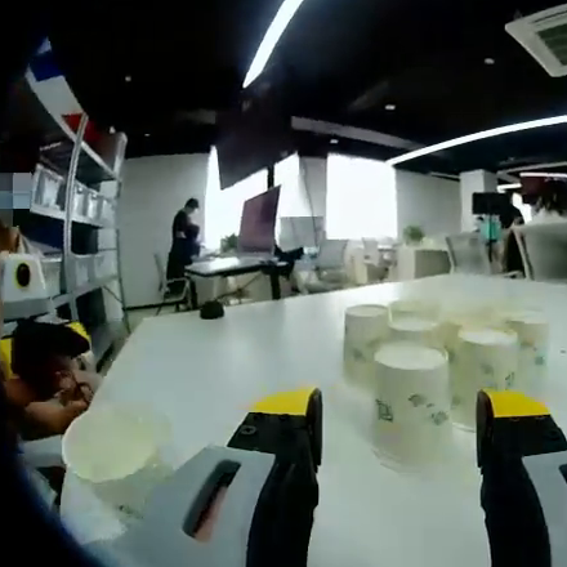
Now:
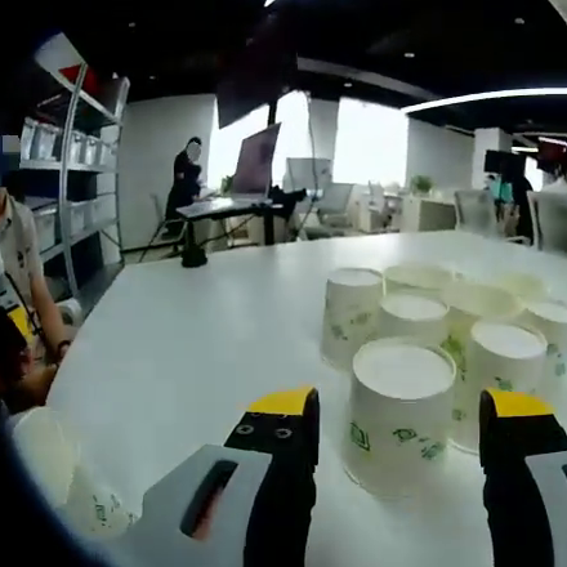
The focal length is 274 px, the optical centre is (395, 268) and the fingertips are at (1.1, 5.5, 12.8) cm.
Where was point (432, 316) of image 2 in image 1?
[433, 332]
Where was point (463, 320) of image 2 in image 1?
[460, 338]
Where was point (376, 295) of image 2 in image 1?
[385, 321]
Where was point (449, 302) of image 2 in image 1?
[447, 322]
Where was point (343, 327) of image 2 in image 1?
[361, 349]
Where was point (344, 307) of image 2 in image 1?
[361, 333]
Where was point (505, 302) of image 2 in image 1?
[498, 323]
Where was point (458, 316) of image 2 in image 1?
[455, 334]
